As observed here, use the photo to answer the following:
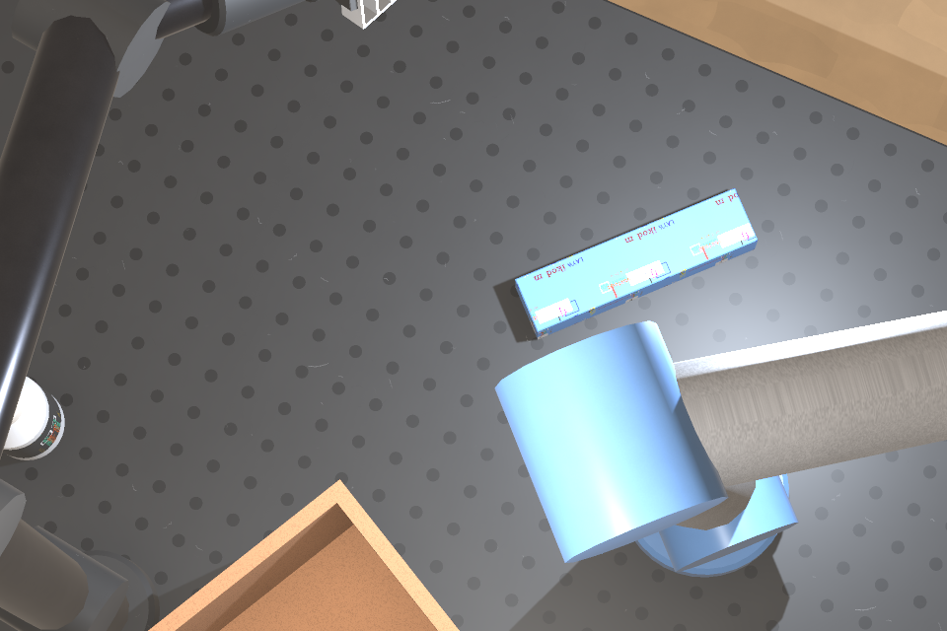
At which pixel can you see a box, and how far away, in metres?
(636,263), 2.127 metres

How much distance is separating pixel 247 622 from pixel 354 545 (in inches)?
3.87

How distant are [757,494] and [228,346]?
0.432 meters

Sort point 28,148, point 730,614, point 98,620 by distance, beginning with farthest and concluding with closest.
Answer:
1. point 730,614
2. point 98,620
3. point 28,148

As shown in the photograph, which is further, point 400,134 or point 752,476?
point 400,134

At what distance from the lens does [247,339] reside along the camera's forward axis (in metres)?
2.164

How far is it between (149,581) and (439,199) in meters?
0.363

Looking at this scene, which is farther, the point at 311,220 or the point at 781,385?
the point at 311,220

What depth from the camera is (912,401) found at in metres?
1.578

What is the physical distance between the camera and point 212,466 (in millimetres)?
2149

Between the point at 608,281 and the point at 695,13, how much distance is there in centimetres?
88.9

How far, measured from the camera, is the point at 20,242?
5.241 feet

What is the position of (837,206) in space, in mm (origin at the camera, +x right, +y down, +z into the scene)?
(277, -83, 2168)

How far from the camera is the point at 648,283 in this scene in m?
2.124

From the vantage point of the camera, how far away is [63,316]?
2171 mm

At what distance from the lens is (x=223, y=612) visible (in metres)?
2.054

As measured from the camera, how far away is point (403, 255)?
2171mm

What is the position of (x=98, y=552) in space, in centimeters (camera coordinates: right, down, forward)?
(-27.8, 17.6, 210.8)
